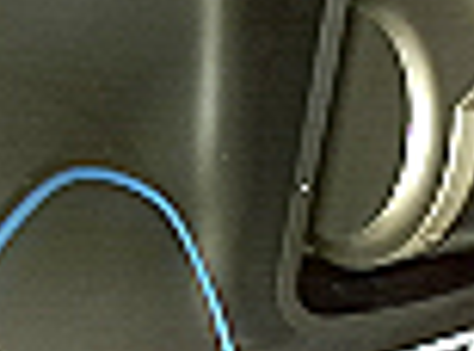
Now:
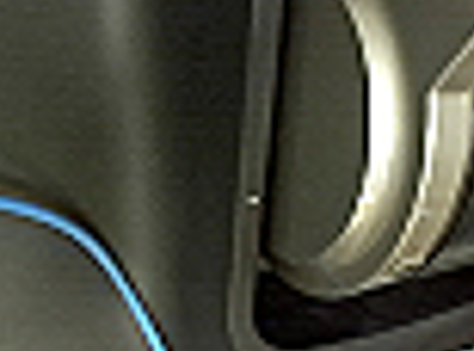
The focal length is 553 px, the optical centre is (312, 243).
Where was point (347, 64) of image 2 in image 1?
[390, 86]
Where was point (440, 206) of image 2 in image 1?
[456, 195]
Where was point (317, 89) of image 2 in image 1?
[365, 103]
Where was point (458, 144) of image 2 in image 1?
[472, 148]
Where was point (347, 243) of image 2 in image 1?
[381, 223]
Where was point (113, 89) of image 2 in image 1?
[202, 96]
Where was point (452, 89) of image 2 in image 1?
[472, 107]
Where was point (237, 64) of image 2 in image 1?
[303, 82]
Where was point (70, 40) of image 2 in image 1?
[175, 57]
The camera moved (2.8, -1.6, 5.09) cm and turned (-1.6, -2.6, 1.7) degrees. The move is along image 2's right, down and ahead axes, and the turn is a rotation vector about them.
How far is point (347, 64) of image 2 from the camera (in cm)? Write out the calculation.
Match in image 1: (390, 86)
Lens distortion: small
With the camera's turn undone = (390, 86) rotated by (1.6, 2.6, -1.7) degrees = (412, 65)
Parallax in x = 412 − 347 = 65 px
Pixels from centre = 412 − 312 = 100 px
Depth = (focal length × move right − pixels from centre × move ahead) ÷ parallax = (553 × 2.8 − 100 × 5.09) ÷ 65 = (1548.4 − 509) ÷ 65 = 1039.4 ÷ 65 = 16.0 cm
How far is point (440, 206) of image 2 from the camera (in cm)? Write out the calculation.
Match in image 1: (456, 195)
Lens distortion: small
With the camera's turn undone = (456, 195) rotated by (1.6, 2.6, -1.7) degrees = (482, 174)
Parallax in x = 482 − 440 = 42 px
Pixels from centre = 482 − 312 = 170 px
Depth = (focal length × move right − pixels from centre × move ahead) ÷ parallax = (553 × 2.8 − 170 × 5.09) ÷ 42 = (1548.4 − 865.3) ÷ 42 = 683.1 ÷ 42 = 16.3 cm
